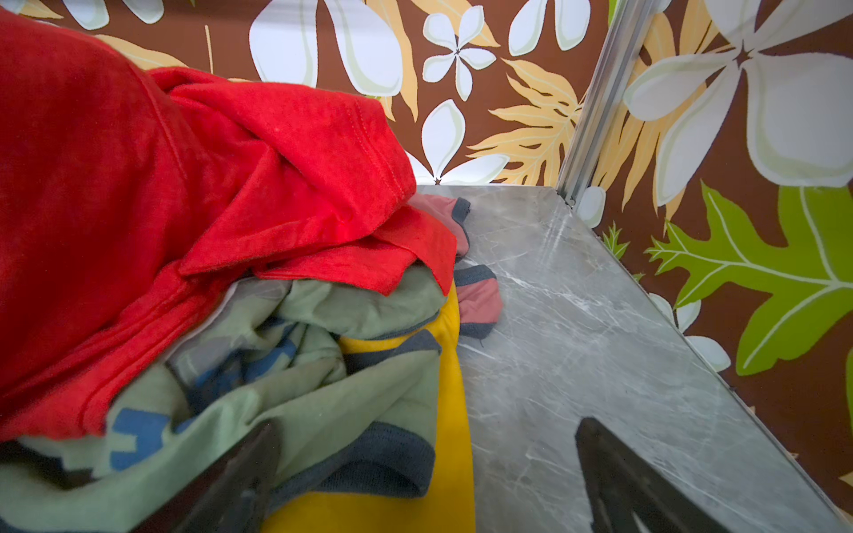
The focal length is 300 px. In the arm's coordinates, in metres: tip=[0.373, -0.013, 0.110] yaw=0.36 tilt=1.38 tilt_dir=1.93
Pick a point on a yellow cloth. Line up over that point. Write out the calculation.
Yellow cloth: at (318, 511)
Spot straight below the gripper: (414, 515)
Offset right in the picture ≈ -0.043 m
Offset up in the picture ≈ -0.001 m
Picture right, in the arm's axes = (cos(yaw), sin(yaw)) = (cos(0.36), sin(0.36)) = (0.936, 0.352)
Picture up, in the arm's axes = (-sin(yaw), cos(yaw)) = (-0.352, 0.936)
Move = offset right × picture right + offset up × picture up = -0.043 × (0.936, 0.352) + (-0.001) × (-0.352, 0.936) = (-0.040, -0.016) m
Goal = tip + move = (0.373, -0.013) + (-0.040, -0.016) = (0.333, -0.029) m
Distance to move = √((-0.040)² + (-0.016)²) = 0.043 m
Lined up already (within 0.02 m)? 0.043 ≥ 0.02, so no
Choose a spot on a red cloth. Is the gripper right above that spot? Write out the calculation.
Red cloth: at (176, 178)
Spot straight below the gripper: (414, 515)
Offset right in the picture ≈ -0.089 m
Offset up in the picture ≈ 0.057 m
Picture right, in the arm's axes = (cos(yaw), sin(yaw)) = (cos(0.36), sin(0.36)) = (0.936, 0.352)
Picture up, in the arm's axes = (-sin(yaw), cos(yaw)) = (-0.352, 0.936)
Move = offset right × picture right + offset up × picture up = -0.089 × (0.936, 0.352) + 0.057 × (-0.352, 0.936) = (-0.103, 0.022) m
Goal = tip + move = (0.373, -0.013) + (-0.103, 0.022) = (0.270, 0.009) m
Distance to move = √((-0.103)² + 0.022²) = 0.105 m
Lined up (within 0.02 m)? 0.105 ≥ 0.02, so no
